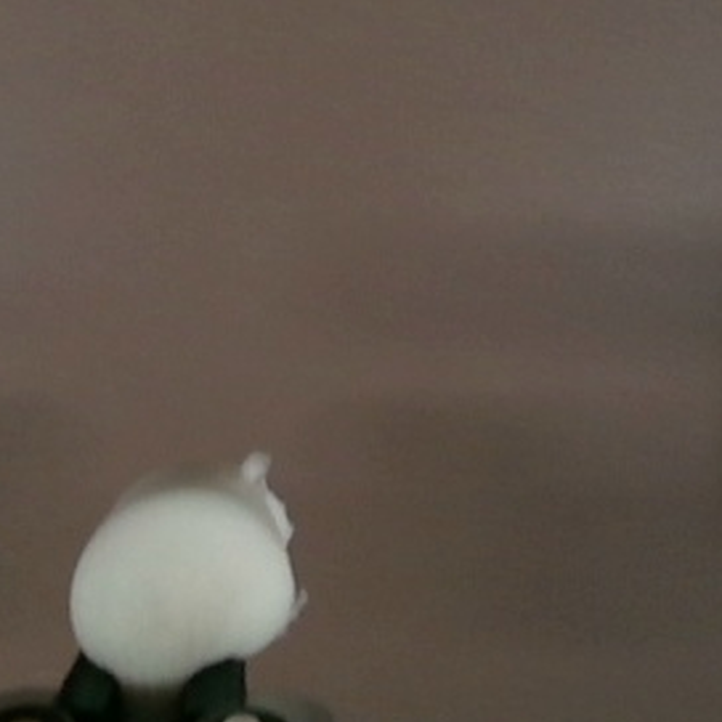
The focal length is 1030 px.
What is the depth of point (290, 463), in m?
0.263
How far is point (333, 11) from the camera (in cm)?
25.4
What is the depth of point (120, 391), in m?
0.262
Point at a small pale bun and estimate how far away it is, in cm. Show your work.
Position in the image: (184, 585)
Endpoints: (73, 611), (287, 539)
Span in the image = √((287 - 73)² + (611 - 539)²) = 226 px
True span ≈ 3.1 cm
Depth = focal length · true span / span in the image = 1030 · 3.1 / 226 = 14.1 cm
